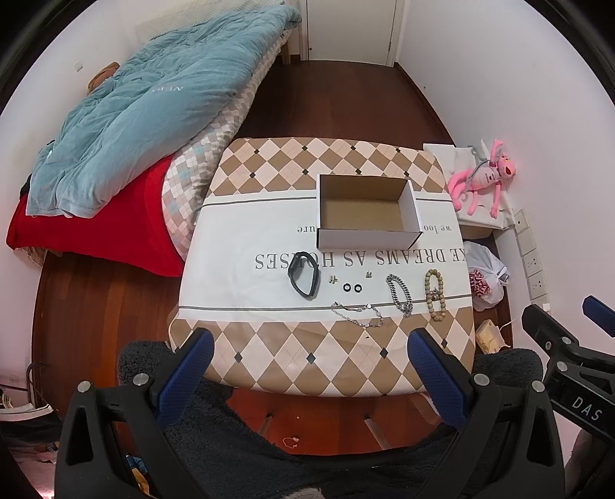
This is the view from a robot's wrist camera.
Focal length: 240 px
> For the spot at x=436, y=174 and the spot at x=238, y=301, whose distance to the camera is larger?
The spot at x=436, y=174.
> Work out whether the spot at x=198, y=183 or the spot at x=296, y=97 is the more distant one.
The spot at x=296, y=97.
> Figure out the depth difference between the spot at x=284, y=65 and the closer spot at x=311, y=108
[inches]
13.5 inches.
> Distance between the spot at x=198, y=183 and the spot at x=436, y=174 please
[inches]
23.5 inches.
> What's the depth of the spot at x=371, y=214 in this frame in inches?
18.1 inches.
